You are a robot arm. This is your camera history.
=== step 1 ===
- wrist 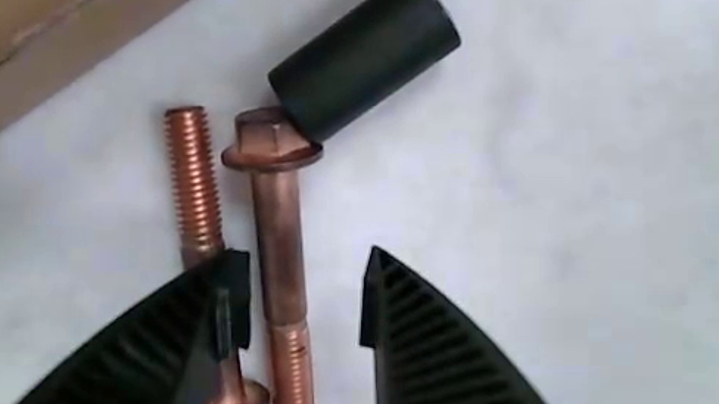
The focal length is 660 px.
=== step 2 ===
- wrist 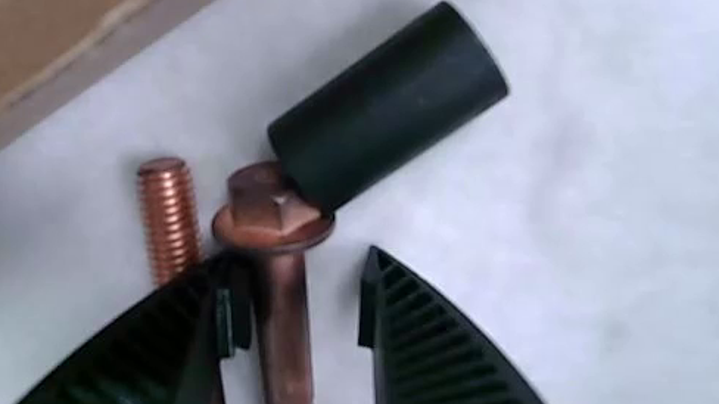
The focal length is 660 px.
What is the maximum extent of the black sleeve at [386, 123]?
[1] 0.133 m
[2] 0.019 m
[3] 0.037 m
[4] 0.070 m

3

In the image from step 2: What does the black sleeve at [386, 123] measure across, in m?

0.018 m

